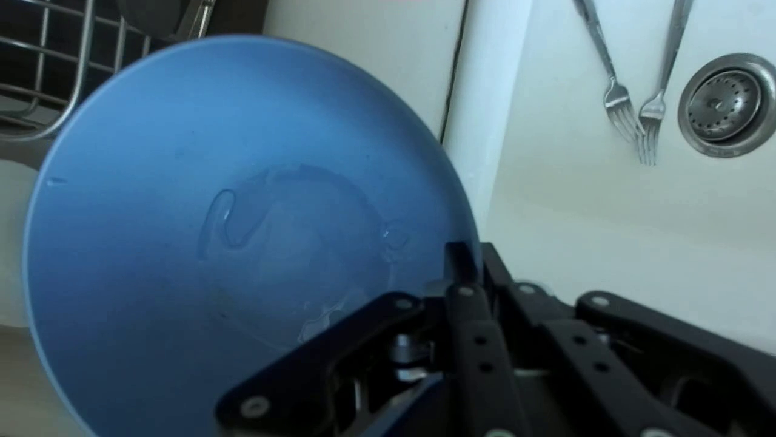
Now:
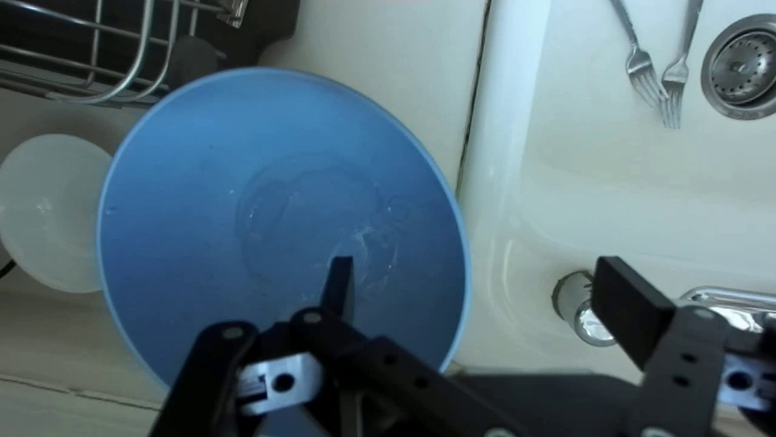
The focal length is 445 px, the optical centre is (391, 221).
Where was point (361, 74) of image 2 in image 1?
hidden
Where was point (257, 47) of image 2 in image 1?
hidden
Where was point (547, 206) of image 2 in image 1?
[521, 238]
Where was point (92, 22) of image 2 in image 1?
[36, 45]
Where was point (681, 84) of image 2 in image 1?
[658, 120]
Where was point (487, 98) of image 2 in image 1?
[454, 138]
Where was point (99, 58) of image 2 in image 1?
[43, 83]
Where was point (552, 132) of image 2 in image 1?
[528, 163]
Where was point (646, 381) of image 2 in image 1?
on the gripper
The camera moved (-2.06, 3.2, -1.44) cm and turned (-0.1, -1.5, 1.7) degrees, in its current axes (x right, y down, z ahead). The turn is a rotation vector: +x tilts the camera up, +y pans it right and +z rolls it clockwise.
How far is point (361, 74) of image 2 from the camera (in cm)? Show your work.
Match in image 1: hidden, so can't triangulate
Estimated depth ≈ 36.5 cm
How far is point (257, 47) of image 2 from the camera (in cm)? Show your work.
Match in image 1: hidden, so can't triangulate
Estimated depth ≈ 35.3 cm
